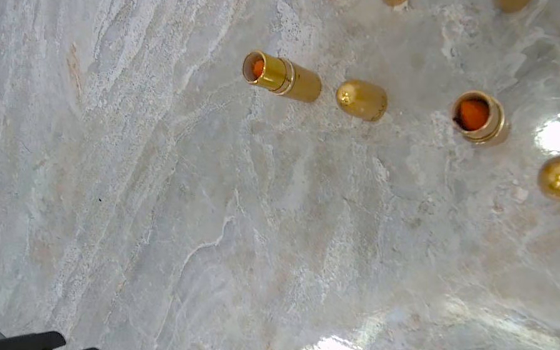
(1) Which object has the greater depth, the table located at <180, 169> or point <359, 155>?
Solution: the table located at <180, 169>
(2) Which object has the greater depth, point <389, 89> or point <239, 176>?
Solution: point <239, 176>
(3) Which object has the greater depth, point <297, 339> or point <394, 344>?
Solution: point <297, 339>
(4) Which object has the greater depth, point <12, 2> or point <214, 17>?
Solution: point <12, 2>
(5) From the table located at <180, 169>, how far is point <389, 89>, in millimetres?
Solution: 176 millimeters
(6) how far is it point <297, 339> to point <12, 2>
(in millimetres)
Solution: 460 millimeters
(7) Determine the distance from point <394, 344> to point <239, 176>. (in millimetres)
Solution: 150 millimeters
